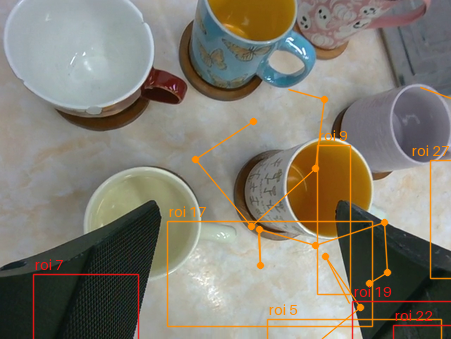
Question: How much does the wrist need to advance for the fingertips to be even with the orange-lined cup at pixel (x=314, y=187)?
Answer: Moving straight along its axis, the tool tip reaches the level of the orange-lined cup at pixel (x=314, y=187) after 13.0 cm.

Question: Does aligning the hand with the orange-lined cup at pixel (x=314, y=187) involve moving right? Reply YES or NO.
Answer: YES

